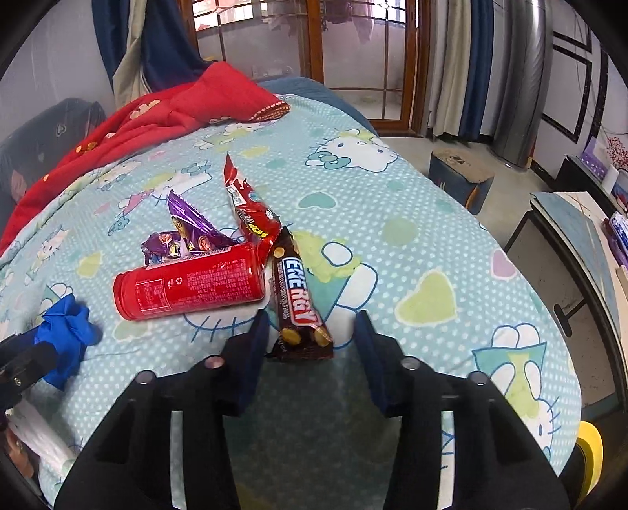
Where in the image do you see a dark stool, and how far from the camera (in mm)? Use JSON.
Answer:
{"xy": [459, 181], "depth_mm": 868}

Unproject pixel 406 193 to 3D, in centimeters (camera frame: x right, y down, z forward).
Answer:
(7.9, -5.4, 18.8)

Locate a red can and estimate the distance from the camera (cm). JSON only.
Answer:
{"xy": [188, 288], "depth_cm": 11.4}

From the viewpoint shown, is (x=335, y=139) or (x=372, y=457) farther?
(x=335, y=139)

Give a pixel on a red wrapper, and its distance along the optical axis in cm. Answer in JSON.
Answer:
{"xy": [247, 207], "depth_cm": 16.0}

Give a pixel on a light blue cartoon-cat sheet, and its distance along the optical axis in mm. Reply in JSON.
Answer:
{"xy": [412, 243], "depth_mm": 150}

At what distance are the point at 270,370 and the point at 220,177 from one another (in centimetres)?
19.5

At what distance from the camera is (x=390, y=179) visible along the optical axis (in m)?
0.203

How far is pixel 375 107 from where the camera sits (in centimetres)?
159.5

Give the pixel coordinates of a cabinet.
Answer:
(594, 261)

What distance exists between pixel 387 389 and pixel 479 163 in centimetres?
128.0

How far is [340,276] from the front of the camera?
141 mm

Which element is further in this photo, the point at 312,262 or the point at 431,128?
the point at 431,128

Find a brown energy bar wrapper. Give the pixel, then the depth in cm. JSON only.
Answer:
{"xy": [298, 306], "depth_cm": 11.2}

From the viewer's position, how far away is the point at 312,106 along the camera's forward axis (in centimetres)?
34.2

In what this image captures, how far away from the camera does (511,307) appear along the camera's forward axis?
4.46 inches

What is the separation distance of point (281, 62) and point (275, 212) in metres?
1.655

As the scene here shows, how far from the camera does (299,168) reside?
0.736 feet

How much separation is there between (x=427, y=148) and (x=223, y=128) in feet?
5.435

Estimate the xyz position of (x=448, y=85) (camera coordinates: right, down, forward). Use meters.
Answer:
(0.972, -1.227, 1.178)

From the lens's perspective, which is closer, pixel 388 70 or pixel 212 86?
pixel 212 86

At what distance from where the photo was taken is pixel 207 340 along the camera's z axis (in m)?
0.117

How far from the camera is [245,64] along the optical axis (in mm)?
1167
